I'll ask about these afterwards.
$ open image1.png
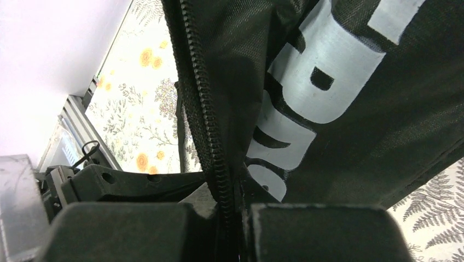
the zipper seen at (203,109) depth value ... 3.3 in
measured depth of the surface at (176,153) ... 17.0 in
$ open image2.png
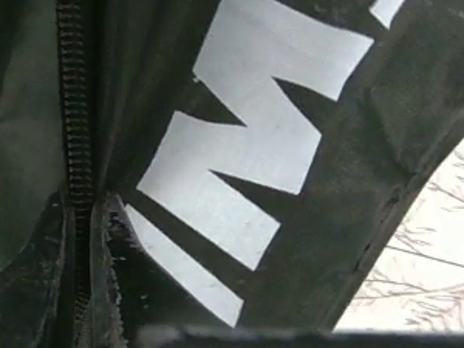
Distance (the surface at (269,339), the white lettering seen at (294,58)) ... 7.7 in
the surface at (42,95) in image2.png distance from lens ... 8.3 in
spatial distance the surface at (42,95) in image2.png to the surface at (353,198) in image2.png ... 4.3 in
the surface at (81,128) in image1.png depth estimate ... 24.1 in
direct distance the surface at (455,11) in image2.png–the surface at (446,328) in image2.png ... 4.1 in
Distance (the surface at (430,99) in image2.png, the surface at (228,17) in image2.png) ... 2.8 in
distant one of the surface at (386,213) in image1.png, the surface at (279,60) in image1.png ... The surface at (279,60) in image1.png
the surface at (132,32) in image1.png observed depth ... 20.9 in
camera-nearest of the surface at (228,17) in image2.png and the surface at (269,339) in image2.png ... The surface at (269,339) in image2.png
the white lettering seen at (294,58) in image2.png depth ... 8.9 in
